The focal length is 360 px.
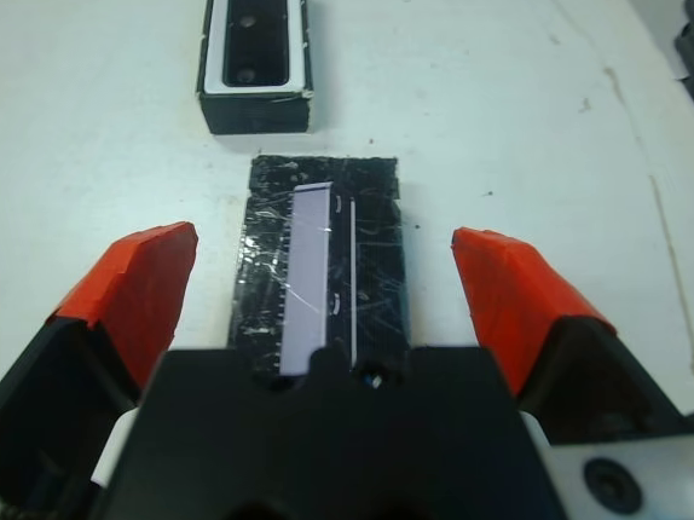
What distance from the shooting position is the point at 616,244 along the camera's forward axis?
15.3 centimetres

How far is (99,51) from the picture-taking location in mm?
191

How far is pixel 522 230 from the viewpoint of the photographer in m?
0.15

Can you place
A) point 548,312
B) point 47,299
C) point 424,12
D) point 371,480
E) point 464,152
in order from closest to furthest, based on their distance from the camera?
point 371,480
point 548,312
point 47,299
point 464,152
point 424,12

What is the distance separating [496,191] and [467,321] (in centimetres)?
6.1

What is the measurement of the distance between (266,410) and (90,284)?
5.4 cm

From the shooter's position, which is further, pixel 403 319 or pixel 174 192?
pixel 174 192

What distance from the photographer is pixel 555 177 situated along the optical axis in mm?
166

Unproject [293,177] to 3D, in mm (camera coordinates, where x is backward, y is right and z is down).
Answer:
(-128, -19, -29)

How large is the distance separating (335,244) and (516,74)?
0.15 meters

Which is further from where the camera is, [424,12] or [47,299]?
[424,12]

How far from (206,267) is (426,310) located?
0.09 meters

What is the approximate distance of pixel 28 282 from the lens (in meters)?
0.14

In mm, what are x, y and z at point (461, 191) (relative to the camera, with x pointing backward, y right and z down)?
(-161, 49, -29)

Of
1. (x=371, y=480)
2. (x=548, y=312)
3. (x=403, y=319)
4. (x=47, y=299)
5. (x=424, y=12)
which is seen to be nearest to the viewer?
(x=371, y=480)

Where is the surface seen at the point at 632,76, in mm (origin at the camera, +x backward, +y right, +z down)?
(-196, 148, -95)

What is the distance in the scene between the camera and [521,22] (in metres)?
0.21

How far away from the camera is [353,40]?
20.0 centimetres

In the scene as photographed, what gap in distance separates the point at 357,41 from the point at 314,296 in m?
0.16

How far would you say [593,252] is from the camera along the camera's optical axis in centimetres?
15.1

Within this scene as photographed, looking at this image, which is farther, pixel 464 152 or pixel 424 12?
pixel 424 12

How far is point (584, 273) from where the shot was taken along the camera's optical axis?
0.482 ft

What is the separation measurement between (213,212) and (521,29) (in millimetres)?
195
